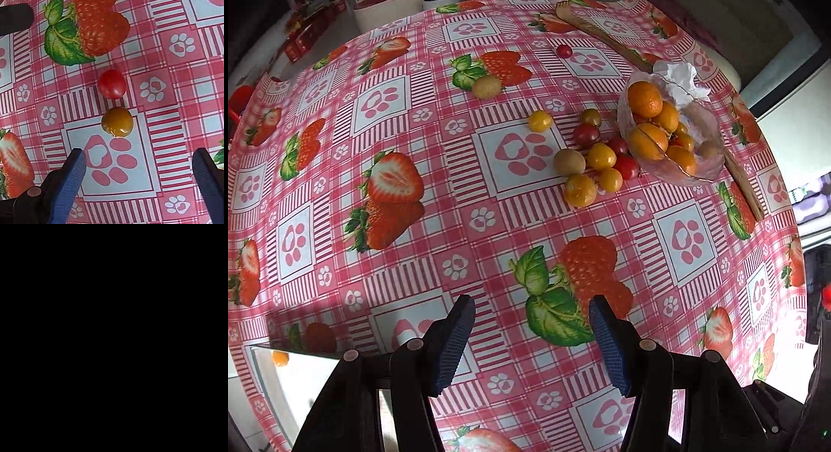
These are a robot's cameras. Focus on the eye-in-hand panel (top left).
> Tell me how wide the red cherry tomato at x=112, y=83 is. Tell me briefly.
It's about 0.8 in across.
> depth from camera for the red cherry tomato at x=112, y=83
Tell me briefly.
That's 5.5 in.
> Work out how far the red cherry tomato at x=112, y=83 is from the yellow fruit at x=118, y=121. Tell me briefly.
About 1.1 in apart.
